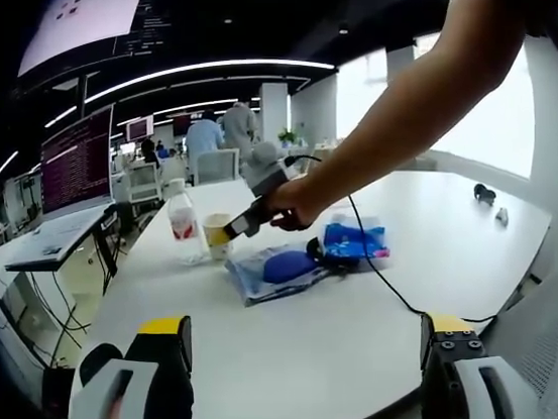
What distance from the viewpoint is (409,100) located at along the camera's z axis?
171 millimetres

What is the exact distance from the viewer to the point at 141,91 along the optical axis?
13.132 ft

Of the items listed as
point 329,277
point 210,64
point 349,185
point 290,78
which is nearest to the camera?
point 349,185

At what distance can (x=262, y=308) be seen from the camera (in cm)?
30.0

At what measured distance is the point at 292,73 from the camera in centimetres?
480.4

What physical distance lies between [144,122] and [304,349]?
3642 mm

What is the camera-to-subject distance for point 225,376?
0.621 feet

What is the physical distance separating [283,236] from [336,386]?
14.97 inches

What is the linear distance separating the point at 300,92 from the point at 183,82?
346.7 cm

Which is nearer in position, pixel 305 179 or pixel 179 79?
pixel 305 179

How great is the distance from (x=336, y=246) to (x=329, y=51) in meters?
4.61

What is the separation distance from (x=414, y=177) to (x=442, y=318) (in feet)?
4.70

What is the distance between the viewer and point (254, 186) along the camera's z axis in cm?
33.3

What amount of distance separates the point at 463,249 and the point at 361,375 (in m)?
0.44

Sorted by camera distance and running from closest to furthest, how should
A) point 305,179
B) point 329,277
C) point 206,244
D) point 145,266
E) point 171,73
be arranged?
point 305,179
point 329,277
point 145,266
point 206,244
point 171,73

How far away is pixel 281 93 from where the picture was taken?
5.35 metres

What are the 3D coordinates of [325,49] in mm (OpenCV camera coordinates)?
(829, -3270, 3392)

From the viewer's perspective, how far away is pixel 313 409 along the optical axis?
0.474ft

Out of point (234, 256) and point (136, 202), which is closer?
point (234, 256)

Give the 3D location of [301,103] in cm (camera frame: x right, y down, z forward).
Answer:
(60.3, -322.2, 591.4)

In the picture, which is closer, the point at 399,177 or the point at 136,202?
the point at 399,177

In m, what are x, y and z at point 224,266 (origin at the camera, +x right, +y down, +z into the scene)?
(-0.112, 0.112, 0.413)

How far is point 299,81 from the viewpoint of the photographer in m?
5.41
